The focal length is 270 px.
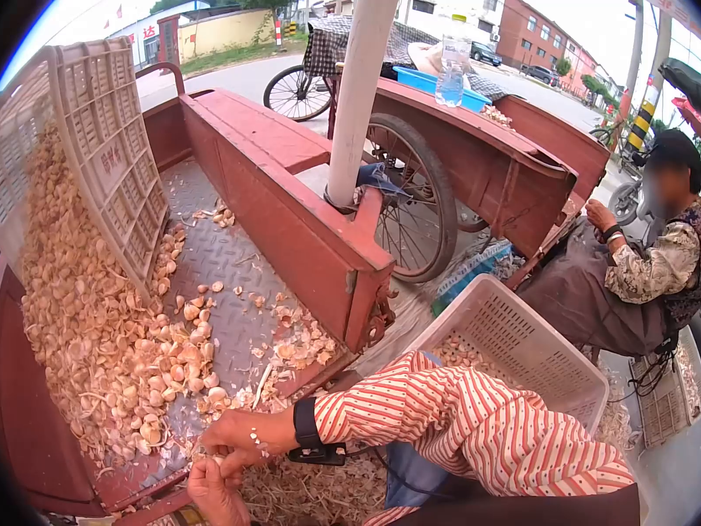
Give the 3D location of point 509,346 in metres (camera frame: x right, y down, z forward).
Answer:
(0.503, 0.265, 0.719)

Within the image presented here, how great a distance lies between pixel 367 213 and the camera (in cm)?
28.6

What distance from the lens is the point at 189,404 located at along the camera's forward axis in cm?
35.9

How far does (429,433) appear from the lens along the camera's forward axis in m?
0.26

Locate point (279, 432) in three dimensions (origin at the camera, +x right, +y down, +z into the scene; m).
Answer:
(-0.083, 0.188, 0.250)

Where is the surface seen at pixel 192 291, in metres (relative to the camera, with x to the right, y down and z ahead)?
(-0.341, 0.058, 0.503)

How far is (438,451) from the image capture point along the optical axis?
0.25 metres

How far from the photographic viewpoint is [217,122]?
0.44 meters

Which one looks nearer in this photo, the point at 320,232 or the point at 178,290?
the point at 320,232

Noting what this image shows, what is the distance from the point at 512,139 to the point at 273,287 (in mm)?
563

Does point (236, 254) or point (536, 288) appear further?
point (536, 288)

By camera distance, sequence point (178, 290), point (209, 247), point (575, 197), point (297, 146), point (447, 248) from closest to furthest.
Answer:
point (297, 146) < point (178, 290) < point (209, 247) < point (447, 248) < point (575, 197)

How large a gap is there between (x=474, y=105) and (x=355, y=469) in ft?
3.71

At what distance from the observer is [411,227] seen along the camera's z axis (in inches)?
34.62

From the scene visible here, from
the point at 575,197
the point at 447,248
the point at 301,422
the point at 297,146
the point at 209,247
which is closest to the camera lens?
the point at 301,422

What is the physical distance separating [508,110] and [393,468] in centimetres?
144.7

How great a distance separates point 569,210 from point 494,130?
2.029 ft

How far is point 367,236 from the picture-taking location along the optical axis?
0.27m

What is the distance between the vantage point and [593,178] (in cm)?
73.2

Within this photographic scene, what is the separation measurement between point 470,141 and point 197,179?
82.9 centimetres

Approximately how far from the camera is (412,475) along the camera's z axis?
308mm

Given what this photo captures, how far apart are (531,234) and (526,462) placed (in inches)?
21.92
